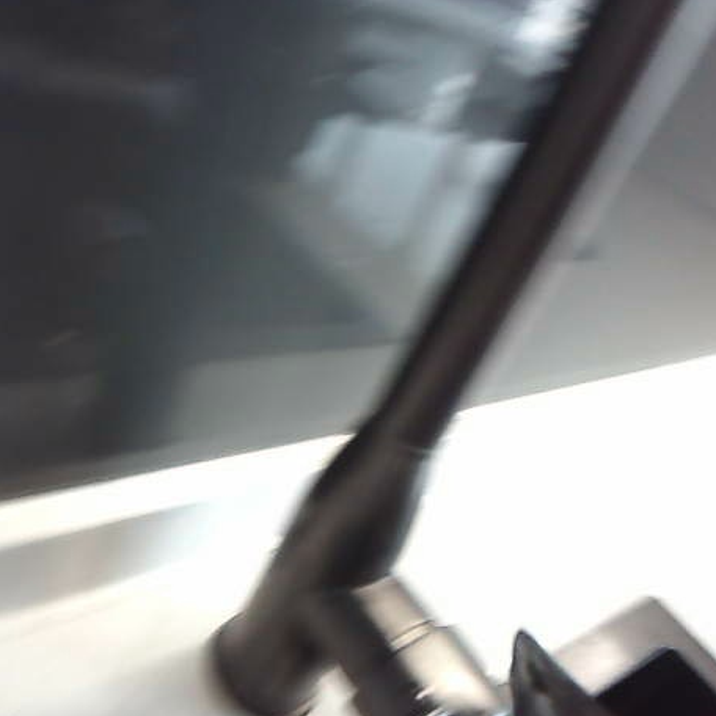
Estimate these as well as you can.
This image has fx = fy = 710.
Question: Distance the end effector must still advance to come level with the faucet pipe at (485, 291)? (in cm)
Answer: I'd say 9.8 cm.

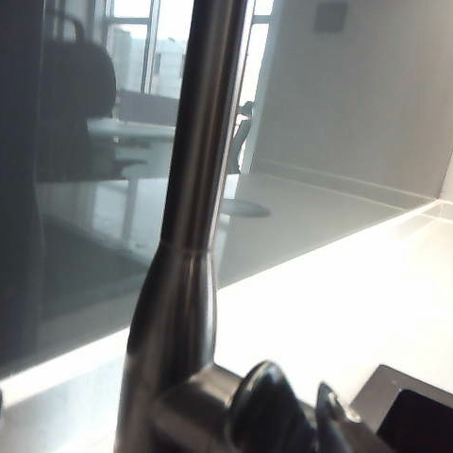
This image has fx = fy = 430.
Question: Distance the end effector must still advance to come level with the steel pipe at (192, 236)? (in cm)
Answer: I'd say 8.8 cm.

